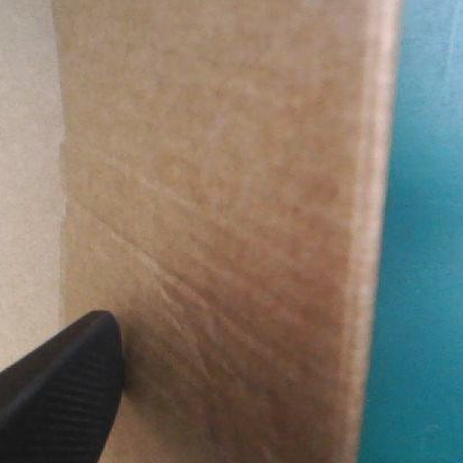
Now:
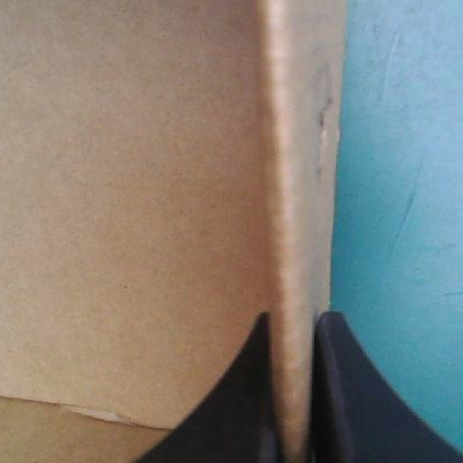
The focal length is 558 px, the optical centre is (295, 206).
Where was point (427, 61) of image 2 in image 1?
out of view
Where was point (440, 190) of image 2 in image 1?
out of view
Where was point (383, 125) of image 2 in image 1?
[450, 110]
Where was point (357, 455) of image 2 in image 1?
on the gripper
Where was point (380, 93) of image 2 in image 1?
[445, 67]
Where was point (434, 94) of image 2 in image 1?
out of view
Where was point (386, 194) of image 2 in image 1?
[458, 202]
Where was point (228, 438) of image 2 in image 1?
on the gripper
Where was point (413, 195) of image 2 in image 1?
out of view
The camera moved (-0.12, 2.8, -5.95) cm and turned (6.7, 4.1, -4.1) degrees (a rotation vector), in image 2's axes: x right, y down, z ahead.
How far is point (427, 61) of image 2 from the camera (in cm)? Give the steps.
Same point in image 1: out of view, so can't triangulate
Depth by eye ≈ 22.5 cm
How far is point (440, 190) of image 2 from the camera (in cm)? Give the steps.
Same point in image 1: out of view, so can't triangulate
Depth by eye ≈ 23.5 cm
